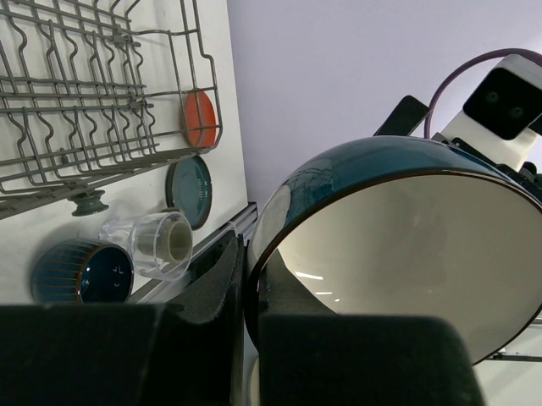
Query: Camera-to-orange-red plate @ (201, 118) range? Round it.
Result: Looks like 0.53 m.
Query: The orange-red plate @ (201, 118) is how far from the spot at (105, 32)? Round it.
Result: About 0.17 m apart.
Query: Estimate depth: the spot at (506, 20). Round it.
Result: Somewhere near 0.69 m.
